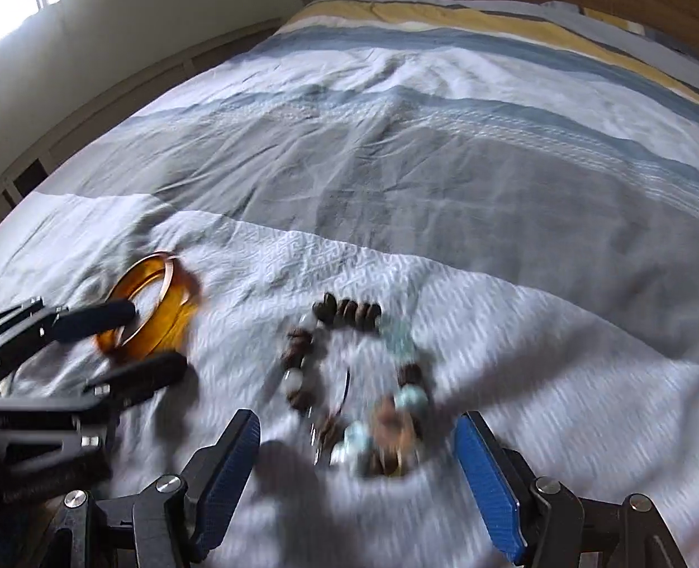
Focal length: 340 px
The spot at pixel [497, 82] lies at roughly 36 centimeters from the camera.
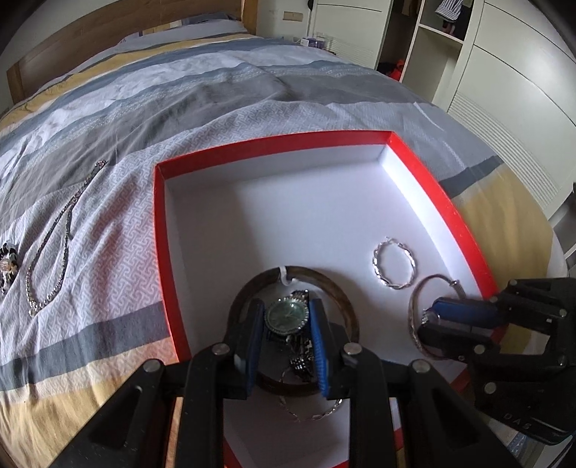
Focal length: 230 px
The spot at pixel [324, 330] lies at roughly 9 centimeters from the camera.
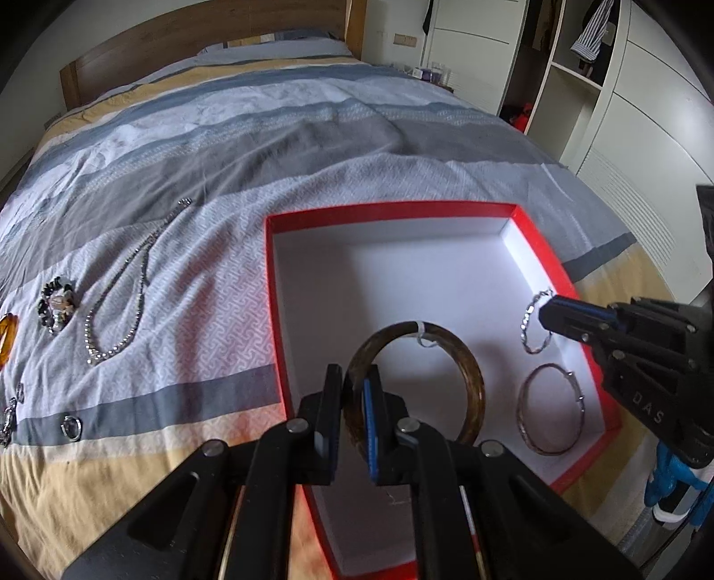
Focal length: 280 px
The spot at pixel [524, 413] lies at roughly 15 centimeters from the camera.
